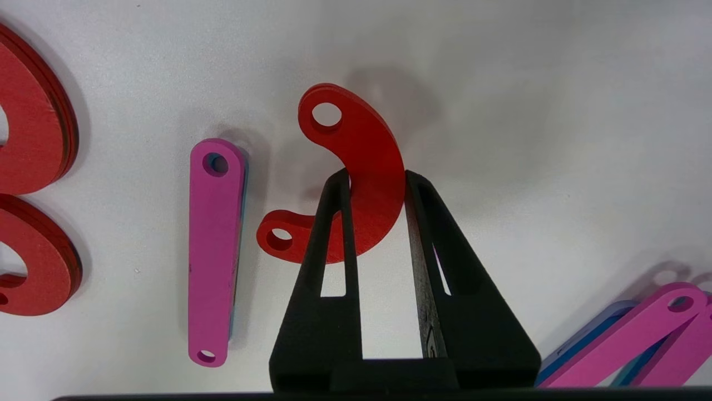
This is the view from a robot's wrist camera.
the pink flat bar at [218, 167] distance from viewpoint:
0.139 m
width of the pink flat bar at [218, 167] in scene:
0.022 m
